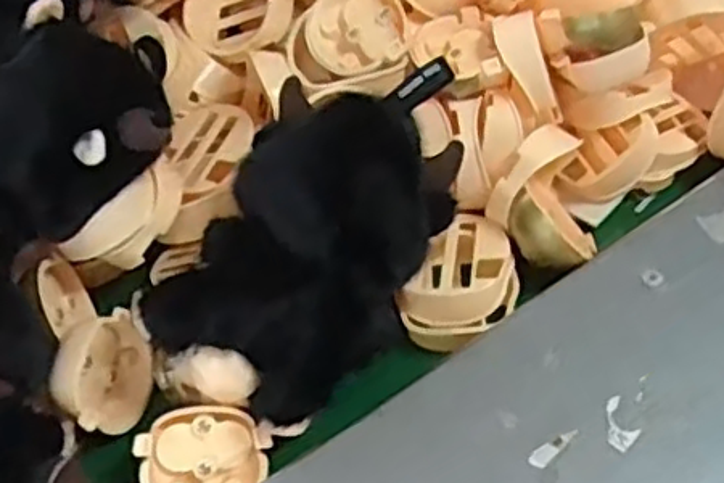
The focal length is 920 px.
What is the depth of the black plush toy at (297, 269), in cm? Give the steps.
Edges: (438, 57), (224, 358)
Real size ≈ 15.3 cm
Size in the image = √((438 − 224)² + (358 − 57)²) = 369 px
Distance from the camera = focal length × real size ÷ size in the image = 920 × 15.3 ÷ 369 = 38.1 cm
